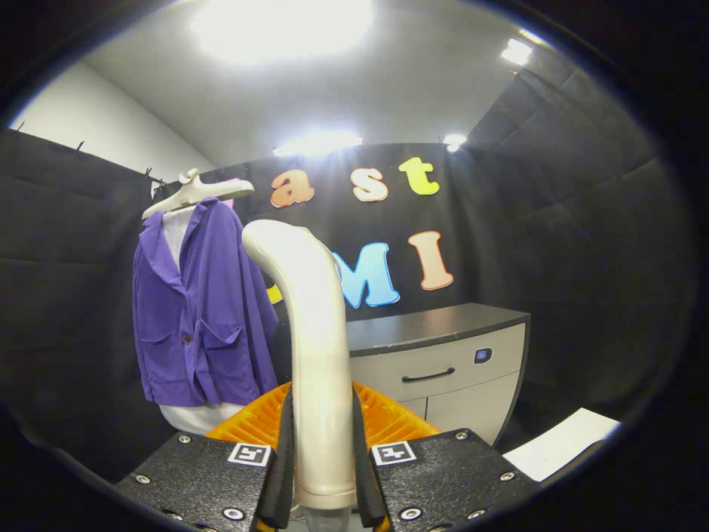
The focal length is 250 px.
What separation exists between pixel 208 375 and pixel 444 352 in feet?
1.636

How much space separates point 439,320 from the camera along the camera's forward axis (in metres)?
0.611

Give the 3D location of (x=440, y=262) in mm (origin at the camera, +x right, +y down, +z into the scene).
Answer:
(384, -18, 1050)

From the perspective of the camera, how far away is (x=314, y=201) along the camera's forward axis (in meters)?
1.170

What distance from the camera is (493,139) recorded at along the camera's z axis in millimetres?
791

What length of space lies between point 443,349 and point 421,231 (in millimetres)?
751

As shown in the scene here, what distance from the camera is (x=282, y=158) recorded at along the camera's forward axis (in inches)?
49.35

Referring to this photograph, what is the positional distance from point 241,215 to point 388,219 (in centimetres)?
72.7

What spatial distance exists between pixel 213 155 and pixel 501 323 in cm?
387.5

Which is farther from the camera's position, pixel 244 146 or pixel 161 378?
pixel 244 146

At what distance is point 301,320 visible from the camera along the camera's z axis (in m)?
0.129

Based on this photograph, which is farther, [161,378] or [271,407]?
[161,378]

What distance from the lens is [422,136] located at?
299.9 centimetres

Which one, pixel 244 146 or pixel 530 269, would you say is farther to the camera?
pixel 244 146

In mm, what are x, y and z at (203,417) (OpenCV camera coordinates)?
(-348, 419, 400)

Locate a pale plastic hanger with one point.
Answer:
(197, 192)

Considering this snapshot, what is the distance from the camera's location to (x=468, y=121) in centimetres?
250.2

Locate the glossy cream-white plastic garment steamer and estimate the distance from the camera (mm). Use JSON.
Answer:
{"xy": [314, 350], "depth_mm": 117}

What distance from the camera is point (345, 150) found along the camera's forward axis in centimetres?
126.4

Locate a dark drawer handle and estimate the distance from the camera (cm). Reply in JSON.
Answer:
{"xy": [431, 377], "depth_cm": 43.6}
